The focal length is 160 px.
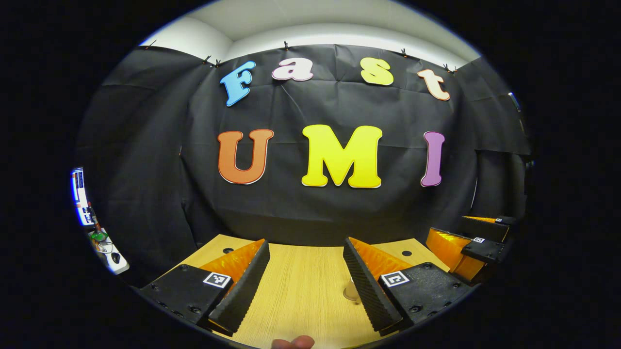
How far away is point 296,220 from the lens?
61.7 cm

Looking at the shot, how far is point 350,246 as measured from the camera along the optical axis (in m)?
0.124

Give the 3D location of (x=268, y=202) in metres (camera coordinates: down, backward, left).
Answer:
(0.110, -0.611, 0.165)

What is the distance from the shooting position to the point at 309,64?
0.576 metres

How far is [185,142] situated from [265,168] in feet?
1.652

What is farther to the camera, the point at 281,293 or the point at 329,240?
the point at 329,240

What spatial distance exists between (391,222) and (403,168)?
28.2 cm

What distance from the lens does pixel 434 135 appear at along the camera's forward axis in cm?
54.9

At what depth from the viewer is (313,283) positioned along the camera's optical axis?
42.4 centimetres

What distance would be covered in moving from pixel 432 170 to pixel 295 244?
0.752 meters

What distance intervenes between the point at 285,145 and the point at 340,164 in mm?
237

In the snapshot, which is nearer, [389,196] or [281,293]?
[281,293]

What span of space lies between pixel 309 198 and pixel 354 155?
26.5cm

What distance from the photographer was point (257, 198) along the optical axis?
613 mm

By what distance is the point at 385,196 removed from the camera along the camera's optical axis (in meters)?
0.594

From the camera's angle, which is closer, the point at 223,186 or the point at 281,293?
the point at 281,293

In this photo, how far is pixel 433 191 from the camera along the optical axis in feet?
1.926

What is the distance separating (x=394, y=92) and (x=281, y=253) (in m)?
1.011

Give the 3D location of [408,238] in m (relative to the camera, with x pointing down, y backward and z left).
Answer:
(0.343, -0.616, -0.504)

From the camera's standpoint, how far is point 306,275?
467 millimetres

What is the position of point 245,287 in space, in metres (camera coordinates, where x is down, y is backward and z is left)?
(0.080, -0.071, 0.041)
